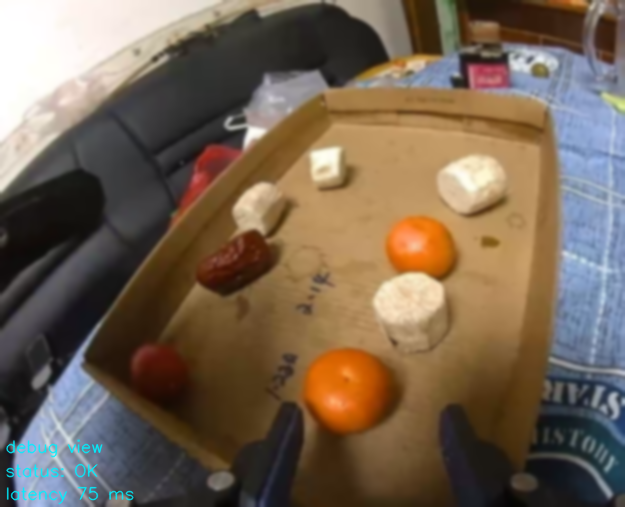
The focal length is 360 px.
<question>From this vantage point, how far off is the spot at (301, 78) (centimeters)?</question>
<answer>75.4</answer>
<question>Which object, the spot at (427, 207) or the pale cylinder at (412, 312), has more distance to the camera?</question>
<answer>spot at (427, 207)</answer>
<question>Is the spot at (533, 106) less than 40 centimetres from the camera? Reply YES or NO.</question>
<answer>YES.</answer>
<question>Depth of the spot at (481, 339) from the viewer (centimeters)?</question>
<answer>14.3</answer>
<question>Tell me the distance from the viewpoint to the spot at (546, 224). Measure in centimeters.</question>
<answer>15.9</answer>
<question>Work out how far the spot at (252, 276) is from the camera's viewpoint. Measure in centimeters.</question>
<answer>20.6</answer>
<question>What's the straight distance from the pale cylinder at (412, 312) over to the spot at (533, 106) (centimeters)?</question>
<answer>21.5</answer>
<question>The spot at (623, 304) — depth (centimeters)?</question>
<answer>13.1</answer>
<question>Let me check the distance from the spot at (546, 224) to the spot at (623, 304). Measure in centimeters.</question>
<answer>6.0</answer>
